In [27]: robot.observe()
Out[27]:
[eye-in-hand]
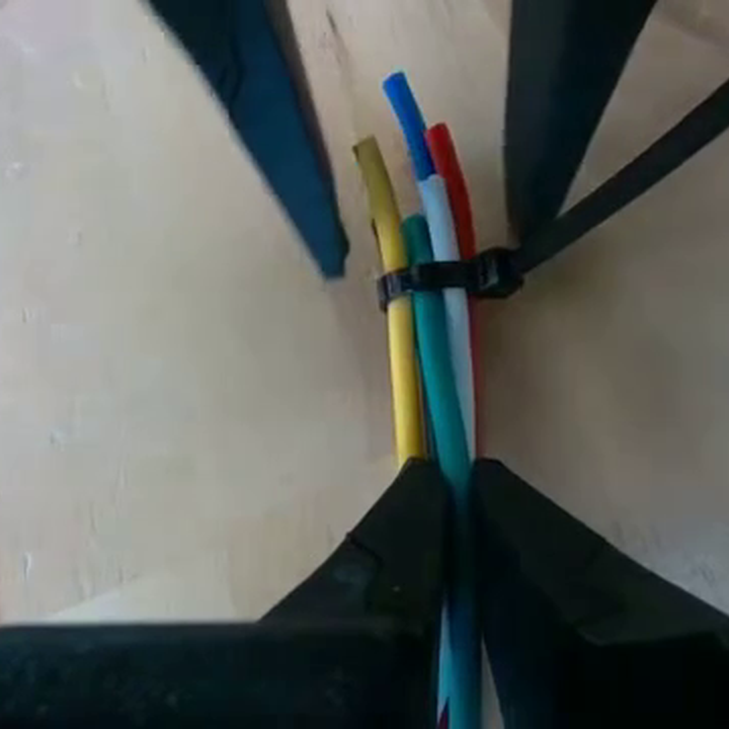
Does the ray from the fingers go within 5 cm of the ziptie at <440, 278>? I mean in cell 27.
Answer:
yes
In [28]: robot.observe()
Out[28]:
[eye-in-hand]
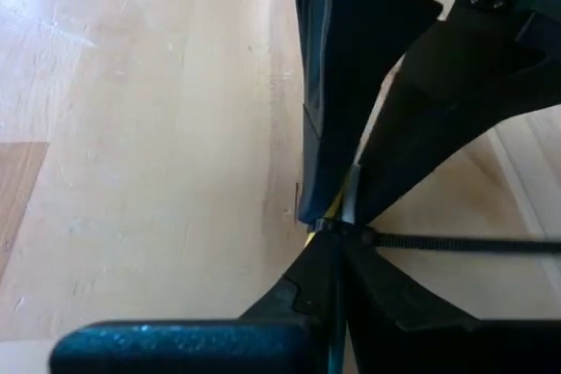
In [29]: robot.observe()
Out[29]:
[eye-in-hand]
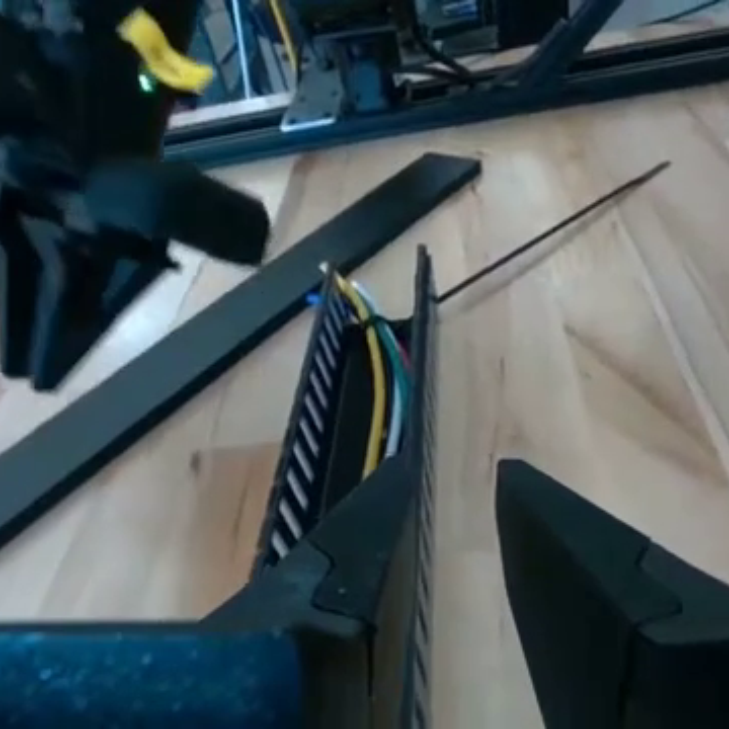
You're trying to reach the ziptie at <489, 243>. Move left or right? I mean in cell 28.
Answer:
right
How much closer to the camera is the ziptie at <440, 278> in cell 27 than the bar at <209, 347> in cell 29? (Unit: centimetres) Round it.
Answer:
26 cm
